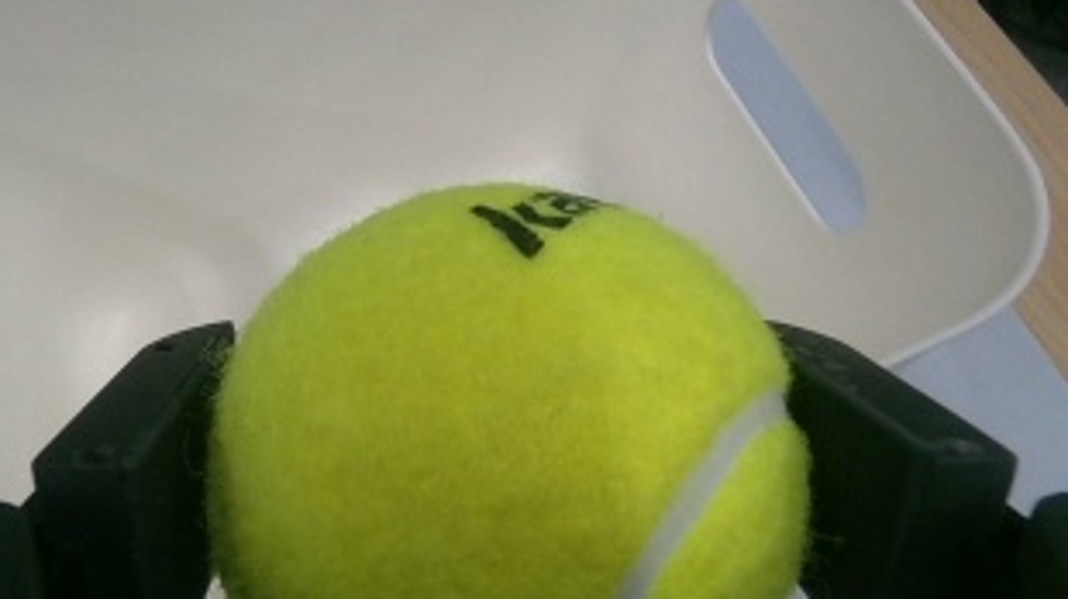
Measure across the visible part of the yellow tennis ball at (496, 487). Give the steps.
True size ≈ 6.4 cm
Edges: (211, 487), (804, 487)
Size in pixels = 804 - 211 = 593 px
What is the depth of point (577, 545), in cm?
6.6
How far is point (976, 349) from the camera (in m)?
0.290
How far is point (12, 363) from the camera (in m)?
0.243
